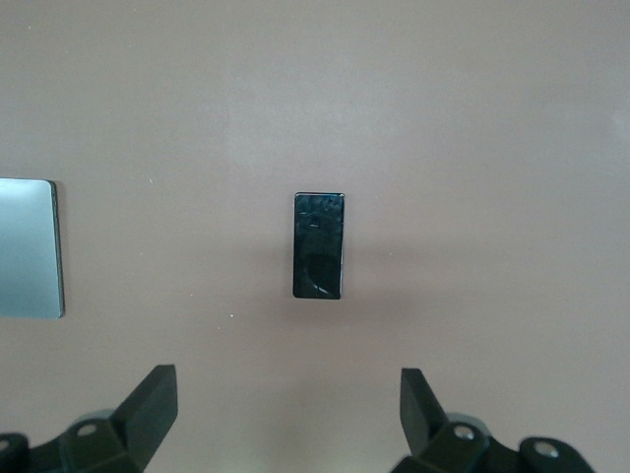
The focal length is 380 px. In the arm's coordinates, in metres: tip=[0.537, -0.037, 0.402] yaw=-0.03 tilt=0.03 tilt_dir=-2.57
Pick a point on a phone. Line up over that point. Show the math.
Phone: at (318, 226)
Where the gripper would land: (313, 243)
Gap right in the picture ≈ 0.007 m
Gap up in the picture ≈ 0.024 m
Picture right, in the arm's axes = (cos(yaw), sin(yaw)) = (cos(-0.03), sin(-0.03)) = (1.000, -0.030)
Picture up, in the arm's axes = (-sin(yaw), cos(yaw)) = (0.030, 1.000)
Move = gap right × picture right + gap up × picture up = 0.007 × (1.000, -0.030) + 0.024 × (0.030, 1.000) = (0.008, 0.024) m
Target = tip + move = (0.537, -0.037) + (0.008, 0.024) = (0.545, -0.013) m
Length of the move = √(0.008² + 0.024²) = 0.025 m
Lined up already (within 0.02 m)? 0.025 ≥ 0.02, so no
